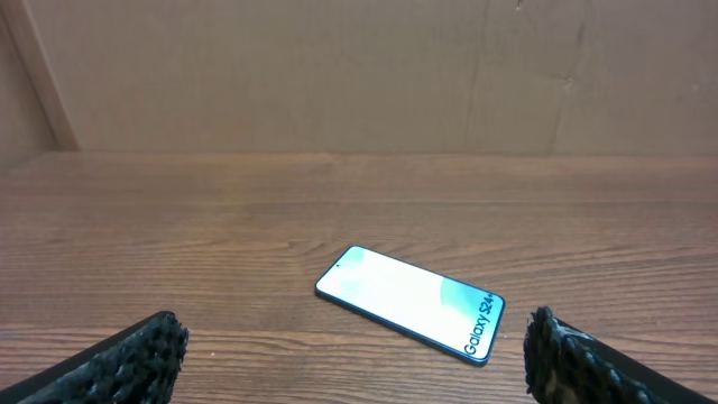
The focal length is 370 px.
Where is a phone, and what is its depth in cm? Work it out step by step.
Location: (438, 309)
Endpoints: (332, 264), (495, 334)
Size in the image = sqrt((495 - 332)**2 + (334 - 264)**2) = 177 px
Physical size ~ 15.6 cm
Distance from the camera = focal length * physical size / size in the image = 370 * 15.6 / 177 = 32.6 cm
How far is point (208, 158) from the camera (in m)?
0.596
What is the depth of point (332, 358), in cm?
27.6
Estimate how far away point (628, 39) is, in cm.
53.0
